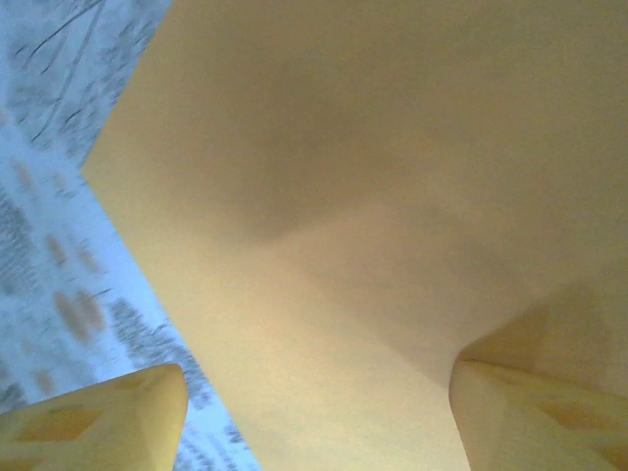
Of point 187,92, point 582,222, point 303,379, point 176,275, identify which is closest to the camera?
point 582,222

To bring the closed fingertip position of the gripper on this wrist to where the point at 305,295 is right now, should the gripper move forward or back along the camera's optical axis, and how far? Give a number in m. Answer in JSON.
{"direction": "forward", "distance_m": 0.019}

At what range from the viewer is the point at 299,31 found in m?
0.082

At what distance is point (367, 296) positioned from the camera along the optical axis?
0.324 feet

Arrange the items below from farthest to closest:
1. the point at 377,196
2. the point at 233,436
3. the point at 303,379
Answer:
the point at 233,436 → the point at 303,379 → the point at 377,196

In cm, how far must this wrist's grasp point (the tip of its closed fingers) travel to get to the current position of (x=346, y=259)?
3.0

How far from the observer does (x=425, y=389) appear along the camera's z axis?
100 millimetres

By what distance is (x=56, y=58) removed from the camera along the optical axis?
0.461ft

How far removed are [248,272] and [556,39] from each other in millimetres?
97

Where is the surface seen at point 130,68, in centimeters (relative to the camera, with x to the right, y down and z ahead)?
(-5.8, -5.2, 11.8)

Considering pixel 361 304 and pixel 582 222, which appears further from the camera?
pixel 361 304

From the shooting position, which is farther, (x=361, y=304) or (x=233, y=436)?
(x=233, y=436)

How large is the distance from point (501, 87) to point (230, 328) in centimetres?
11.7

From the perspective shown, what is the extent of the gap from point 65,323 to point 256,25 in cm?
26.3

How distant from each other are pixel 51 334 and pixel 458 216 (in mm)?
332

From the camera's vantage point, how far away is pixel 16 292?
1.018ft

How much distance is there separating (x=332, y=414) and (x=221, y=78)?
108mm

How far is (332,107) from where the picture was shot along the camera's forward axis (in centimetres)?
8.4

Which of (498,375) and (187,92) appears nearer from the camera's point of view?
(498,375)

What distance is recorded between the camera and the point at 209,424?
18.7cm

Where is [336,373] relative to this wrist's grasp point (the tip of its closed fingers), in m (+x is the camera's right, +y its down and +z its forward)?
(0.005, 0.007, 0.024)

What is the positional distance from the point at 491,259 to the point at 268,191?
58mm

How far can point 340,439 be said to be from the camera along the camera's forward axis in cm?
13.0

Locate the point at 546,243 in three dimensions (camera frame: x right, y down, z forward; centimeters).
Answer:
(4.2, 0.2, 7.0)

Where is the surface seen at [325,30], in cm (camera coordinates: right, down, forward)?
(0.2, -4.2, 7.8)

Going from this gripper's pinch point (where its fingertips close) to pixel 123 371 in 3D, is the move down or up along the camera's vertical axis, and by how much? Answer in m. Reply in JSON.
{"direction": "down", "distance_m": 0.047}

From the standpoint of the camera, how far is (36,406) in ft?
0.231
